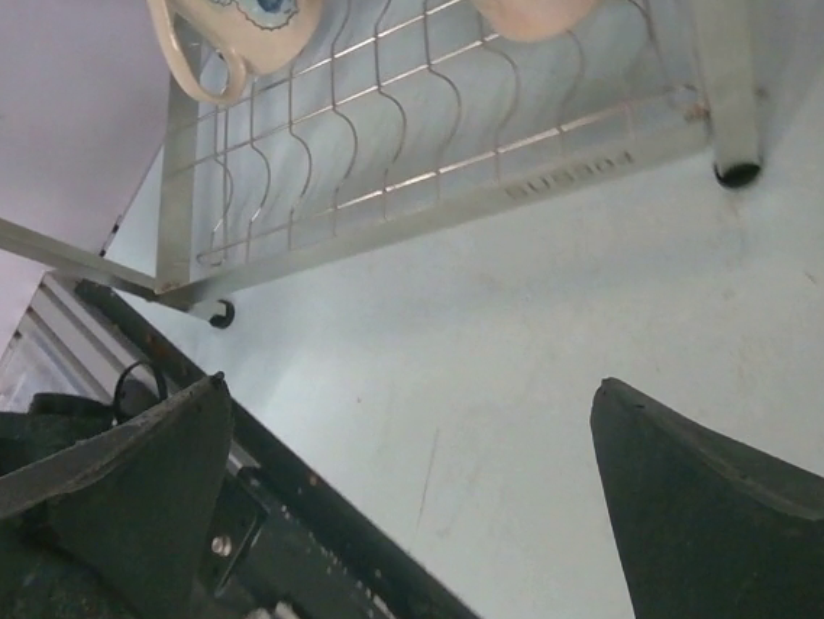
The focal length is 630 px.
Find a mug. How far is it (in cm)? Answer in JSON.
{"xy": [251, 10], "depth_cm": 42.4}
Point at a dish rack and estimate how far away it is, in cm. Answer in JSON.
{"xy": [430, 125], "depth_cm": 38.6}
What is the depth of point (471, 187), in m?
0.359
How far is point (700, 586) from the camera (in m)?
0.094
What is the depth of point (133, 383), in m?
0.524
